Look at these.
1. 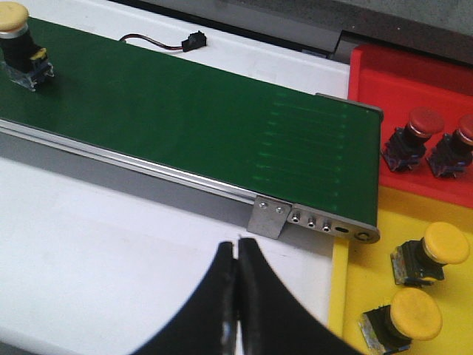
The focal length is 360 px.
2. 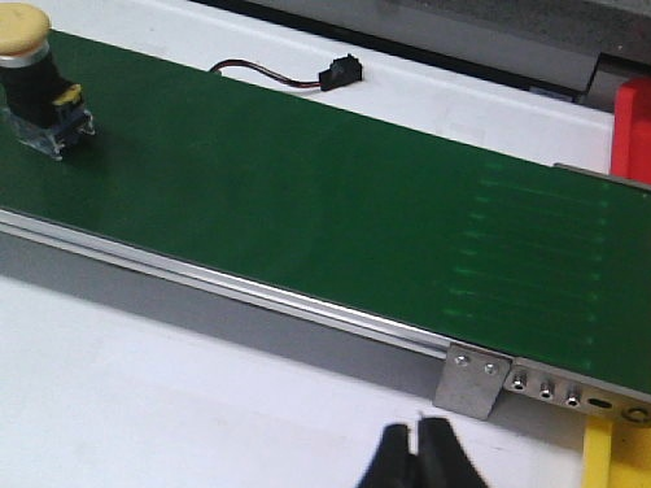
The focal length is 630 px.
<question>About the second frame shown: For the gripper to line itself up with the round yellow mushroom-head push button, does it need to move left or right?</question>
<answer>left</answer>
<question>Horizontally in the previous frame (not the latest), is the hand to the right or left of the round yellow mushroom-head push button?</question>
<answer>right</answer>
